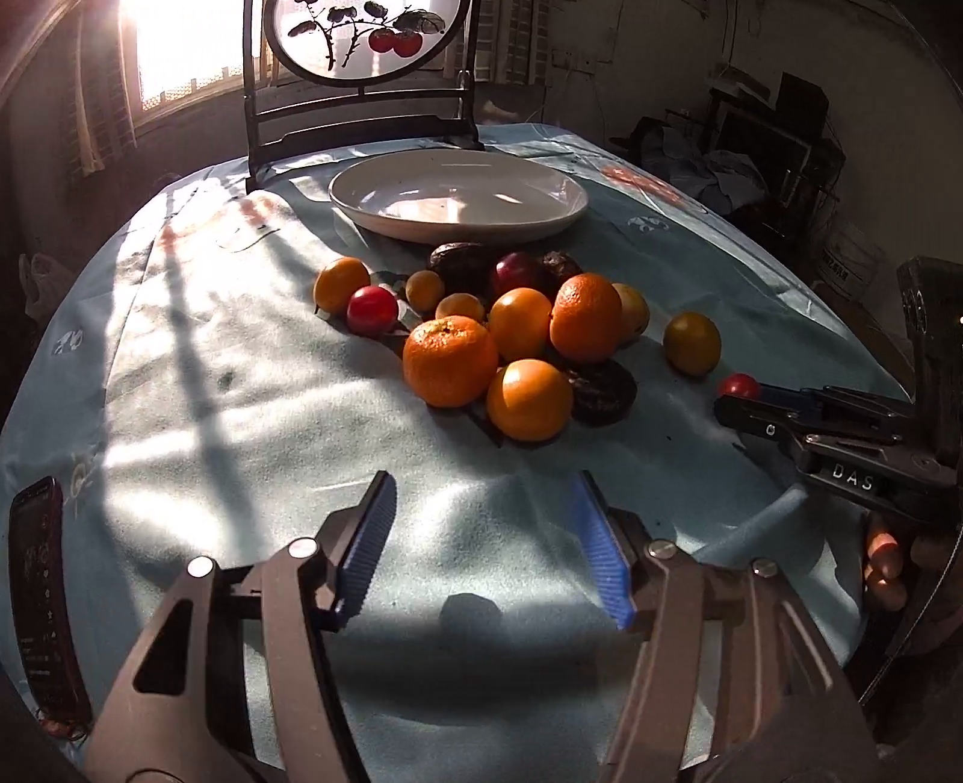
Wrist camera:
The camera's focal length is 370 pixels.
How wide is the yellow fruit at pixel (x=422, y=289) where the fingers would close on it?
Around 2.4 cm
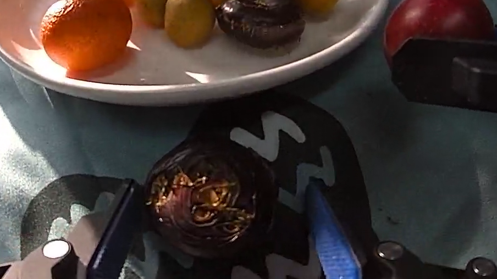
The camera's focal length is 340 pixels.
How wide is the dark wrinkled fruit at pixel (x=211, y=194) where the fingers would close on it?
Around 4.3 cm
